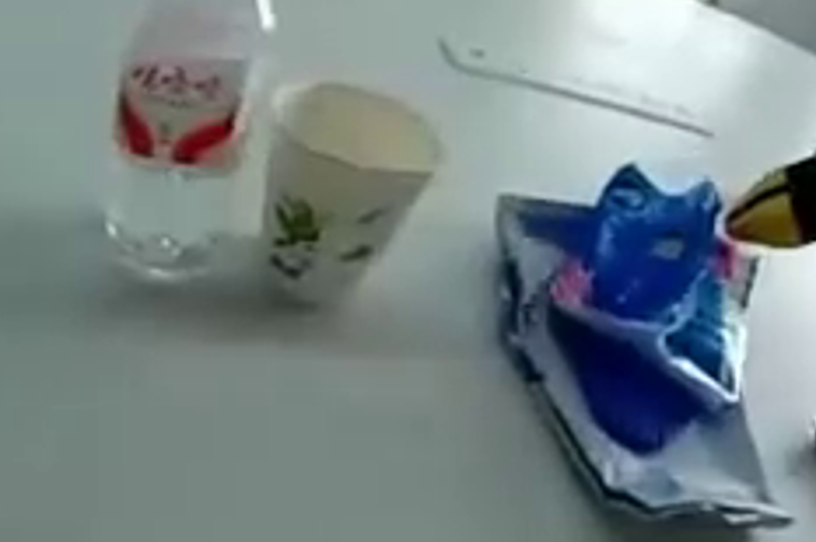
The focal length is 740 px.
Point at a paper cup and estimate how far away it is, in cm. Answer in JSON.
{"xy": [344, 204], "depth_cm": 28.6}
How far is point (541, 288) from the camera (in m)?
0.372
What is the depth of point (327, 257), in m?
0.305
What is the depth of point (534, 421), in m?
0.316
